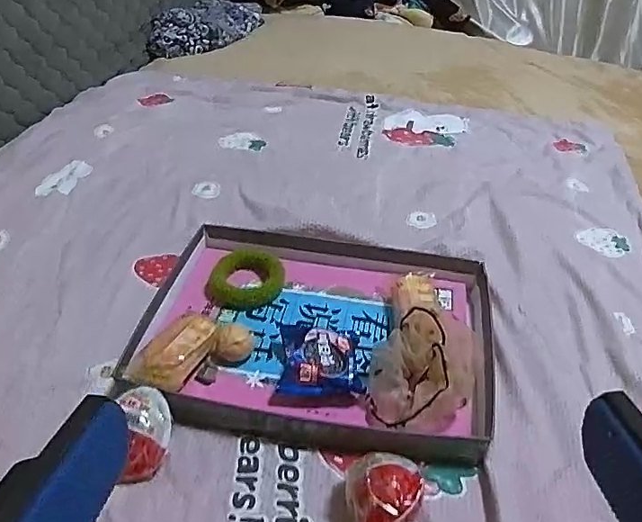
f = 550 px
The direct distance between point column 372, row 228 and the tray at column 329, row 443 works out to 30 centimetres.
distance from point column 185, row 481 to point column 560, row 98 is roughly 112 centimetres
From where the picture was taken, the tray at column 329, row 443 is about 41 centimetres away.
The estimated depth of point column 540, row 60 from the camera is 140 centimetres.
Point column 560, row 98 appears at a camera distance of 113 centimetres.
